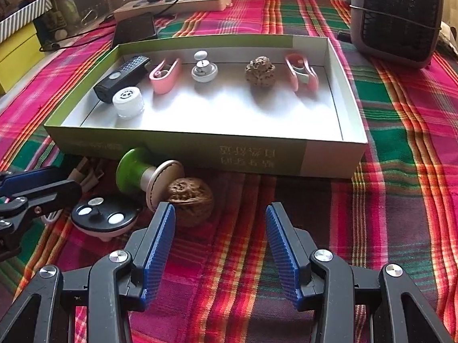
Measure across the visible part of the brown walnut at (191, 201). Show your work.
True span ≈ 2.8 cm
Endpoints: (180, 178), (202, 221)
Span in pixels = √((202 − 180)² + (221 − 178)²) = 48 px
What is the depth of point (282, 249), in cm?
8.9
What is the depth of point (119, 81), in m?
0.227
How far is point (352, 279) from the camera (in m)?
0.062
